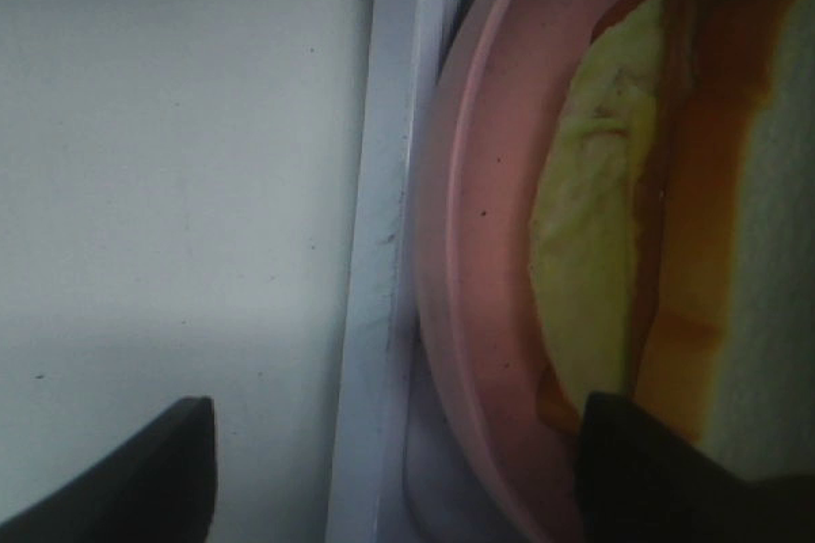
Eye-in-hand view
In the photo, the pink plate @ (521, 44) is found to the right of the gripper.
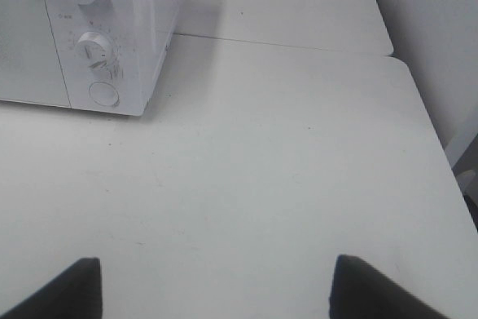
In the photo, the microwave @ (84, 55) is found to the left of the gripper.
